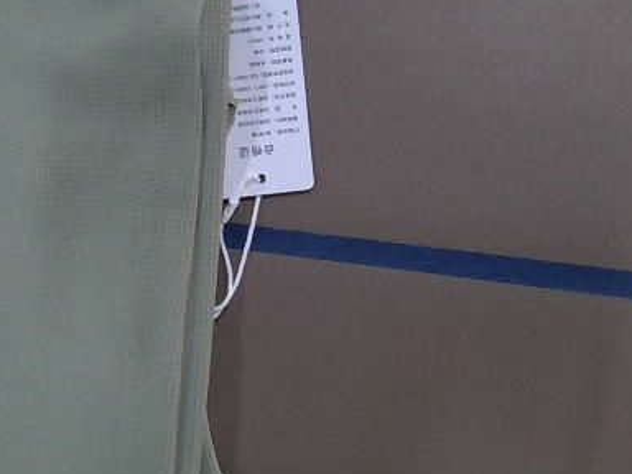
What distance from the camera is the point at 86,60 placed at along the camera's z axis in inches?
11.42

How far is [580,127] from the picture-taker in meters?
0.288

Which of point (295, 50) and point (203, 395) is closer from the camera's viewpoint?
point (203, 395)

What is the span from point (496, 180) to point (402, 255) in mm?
45

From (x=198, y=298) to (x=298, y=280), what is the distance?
0.038 m

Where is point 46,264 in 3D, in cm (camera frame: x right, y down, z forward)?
(-10.3, 1.0, 28.8)

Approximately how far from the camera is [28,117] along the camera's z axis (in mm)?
292

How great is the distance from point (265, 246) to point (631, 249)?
5.27 inches

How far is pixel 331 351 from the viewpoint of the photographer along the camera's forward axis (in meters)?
0.284

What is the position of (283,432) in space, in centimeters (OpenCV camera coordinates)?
(-1.2, 7.3, 28.1)

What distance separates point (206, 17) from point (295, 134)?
0.056 metres

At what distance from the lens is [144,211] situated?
0.287 metres

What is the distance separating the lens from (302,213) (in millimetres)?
290

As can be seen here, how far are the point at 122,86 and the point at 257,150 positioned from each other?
0.056 m

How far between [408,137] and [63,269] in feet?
0.462

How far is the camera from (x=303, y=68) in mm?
297

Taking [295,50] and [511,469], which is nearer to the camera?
[511,469]

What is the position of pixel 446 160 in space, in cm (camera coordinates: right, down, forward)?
(4.9, -2.9, 28.9)

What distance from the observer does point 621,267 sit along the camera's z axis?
28.1 cm

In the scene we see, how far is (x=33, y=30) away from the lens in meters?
0.296
